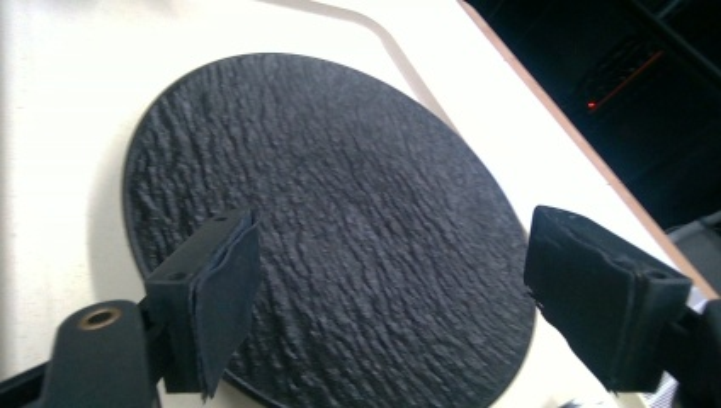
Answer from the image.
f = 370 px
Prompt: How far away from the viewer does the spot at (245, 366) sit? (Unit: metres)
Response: Around 0.12 metres

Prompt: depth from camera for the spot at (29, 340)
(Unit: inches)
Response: Around 4 inches

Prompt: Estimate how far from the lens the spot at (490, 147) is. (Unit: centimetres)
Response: Around 32 centimetres

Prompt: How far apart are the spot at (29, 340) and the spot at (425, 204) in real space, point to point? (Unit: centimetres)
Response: Around 18 centimetres

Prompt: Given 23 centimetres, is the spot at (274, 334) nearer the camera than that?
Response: Yes

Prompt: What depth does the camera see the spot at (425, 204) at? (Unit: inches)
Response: Around 9 inches

